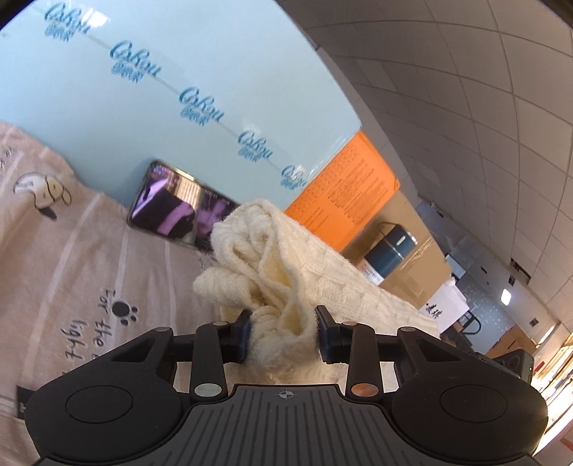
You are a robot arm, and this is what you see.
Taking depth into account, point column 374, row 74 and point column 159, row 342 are 391 centimeters apart.
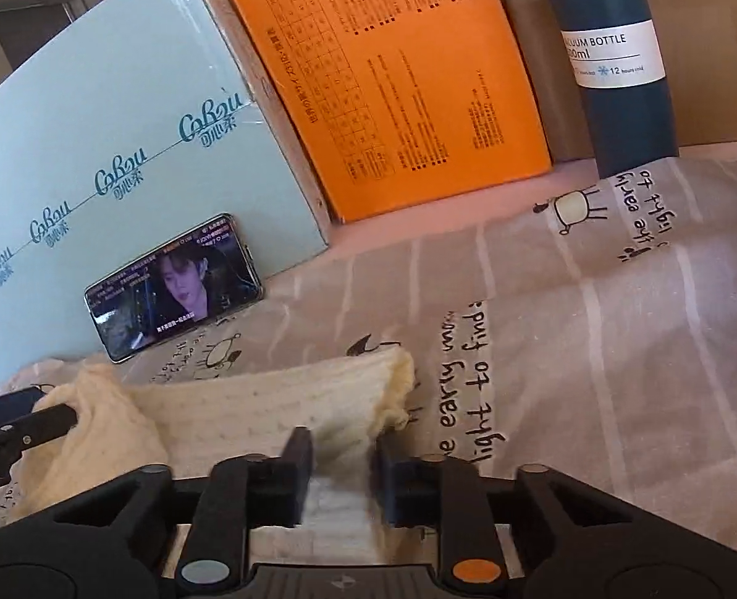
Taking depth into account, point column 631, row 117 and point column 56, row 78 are 42 centimeters apart.
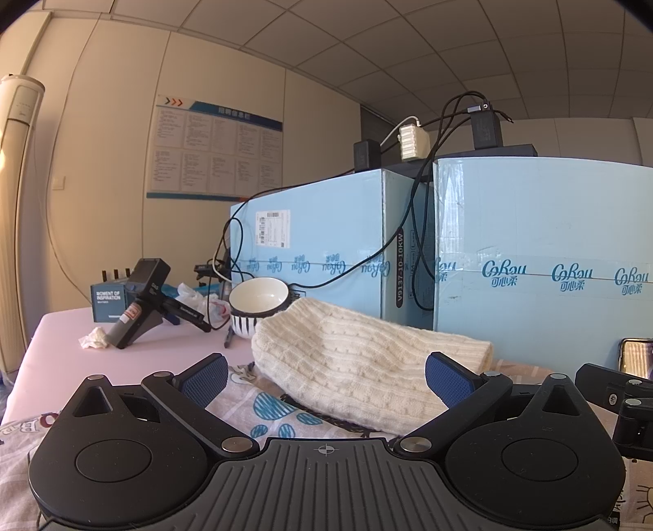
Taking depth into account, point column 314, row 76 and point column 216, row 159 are 148 centimeters apart.
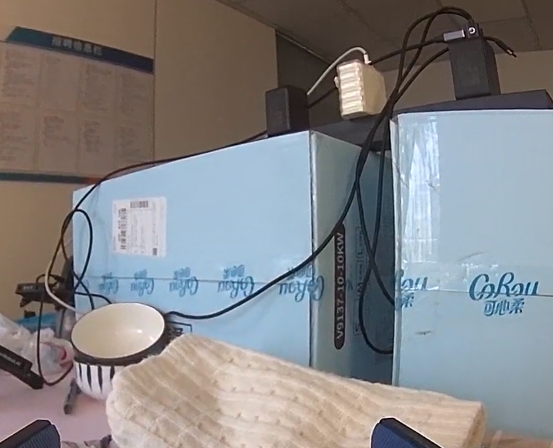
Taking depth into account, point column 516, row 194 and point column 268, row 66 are 339 centimeters apart.
